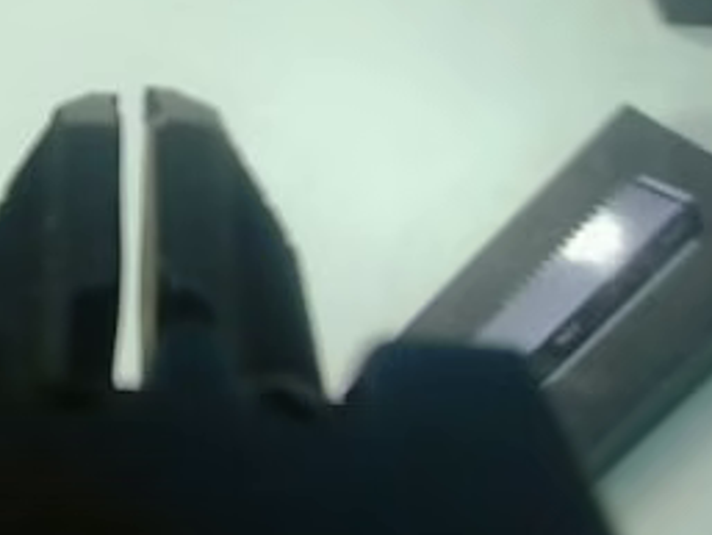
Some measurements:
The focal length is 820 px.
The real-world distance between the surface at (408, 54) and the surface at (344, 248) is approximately 7.4 centimetres.
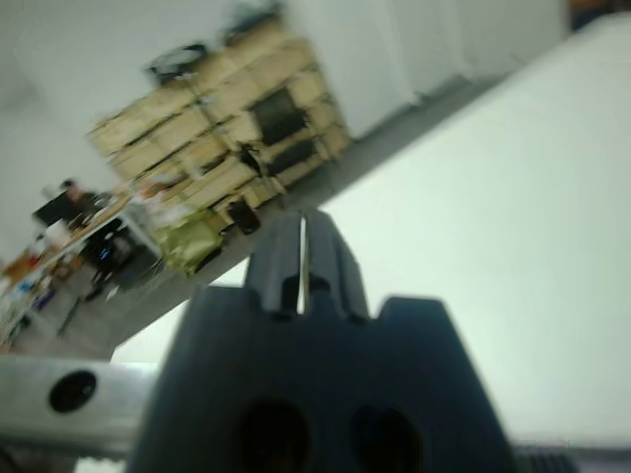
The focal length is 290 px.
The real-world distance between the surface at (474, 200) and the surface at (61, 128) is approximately 428.1 centimetres.
